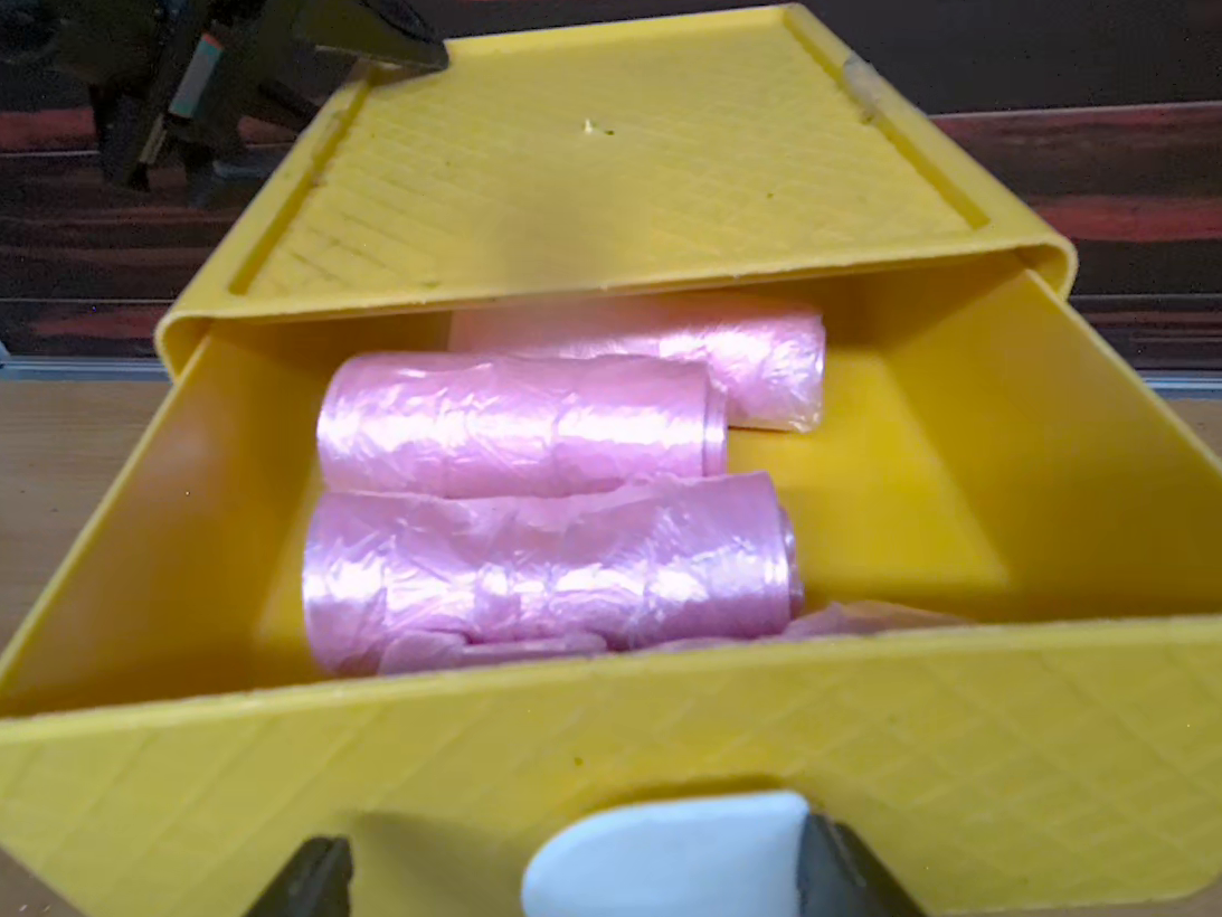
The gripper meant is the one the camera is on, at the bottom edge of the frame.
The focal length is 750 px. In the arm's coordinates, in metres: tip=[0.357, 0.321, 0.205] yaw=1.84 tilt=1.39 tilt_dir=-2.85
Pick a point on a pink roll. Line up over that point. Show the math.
Pink roll: pixel (465, 427)
Where the gripper would land: (565, 889)
Gap right in the image ≈ -0.020 m
Gap up in the image ≈ 0.084 m
Image right, in the arm's axes = (cos(yaw), sin(yaw)) = (cos(1.84), sin(1.84)) = (-0.266, 0.964)
Image up, in the arm's axes = (-sin(yaw), cos(yaw)) = (-0.964, -0.266)
Move = gap right · image right + gap up · image up = -0.020 · (-0.266, 0.964) + 0.084 · (-0.964, -0.266) = (-0.076, -0.042) m
New position = tip + move = (0.357, 0.321) + (-0.076, -0.042) = (0.281, 0.279) m
Length of the move = √((-0.076)² + (-0.042)²) = 0.087 m
Lined up already (within 0.02 m)? 0.087 ≥ 0.02, so no
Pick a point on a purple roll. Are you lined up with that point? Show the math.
Purple roll: pixel (636, 567)
Where the gripper would land: (565, 889)
Gap right in the image ≈ 0.013 m
Gap up in the image ≈ 0.047 m
Image right, in the arm's axes = (cos(yaw), sin(yaw)) = (cos(1.84), sin(1.84)) = (-0.266, 0.964)
Image up, in the arm's axes = (-sin(yaw), cos(yaw)) = (-0.964, -0.266)
Move = gap right · image right + gap up · image up = 0.013 · (-0.266, 0.964) + 0.047 · (-0.964, -0.266) = (-0.049, 0.000) m
New position = tip + move = (0.357, 0.321) + (-0.049, 0.000) = (0.308, 0.321) m
Length of the move = √((-0.049)² + 0.000²) = 0.049 m
Lined up (within 0.02 m)? 0.049 ≥ 0.02, so no
